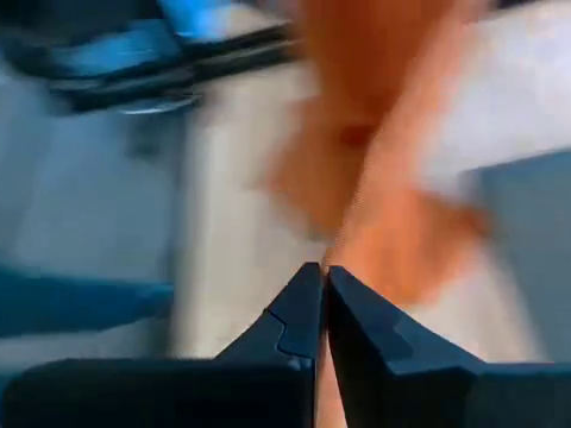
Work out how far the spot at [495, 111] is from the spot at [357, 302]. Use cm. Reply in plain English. ~48.7 cm
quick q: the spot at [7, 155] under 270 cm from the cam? yes
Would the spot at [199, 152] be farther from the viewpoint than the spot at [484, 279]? yes
